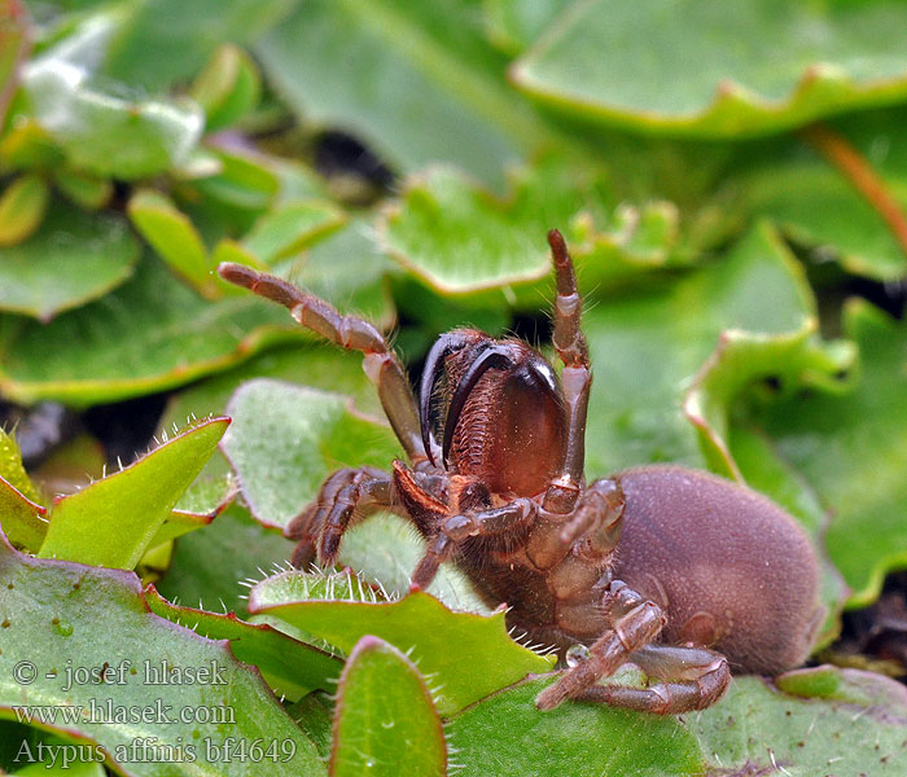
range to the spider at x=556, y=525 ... 0.042 m.
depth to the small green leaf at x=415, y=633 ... 0.039 m.
